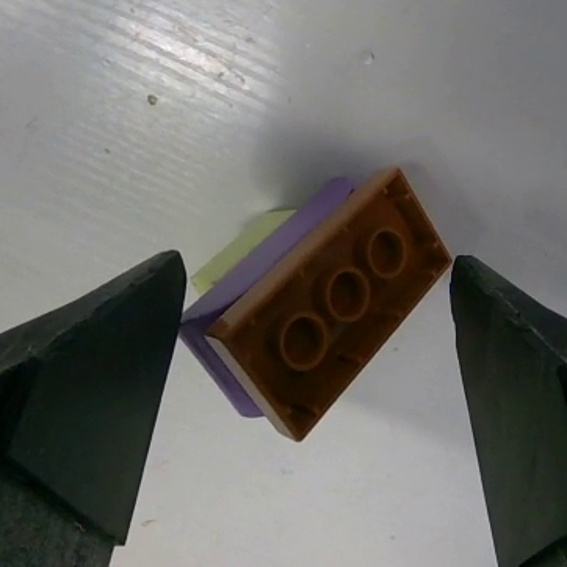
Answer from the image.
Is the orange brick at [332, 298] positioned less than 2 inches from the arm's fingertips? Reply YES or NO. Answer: YES
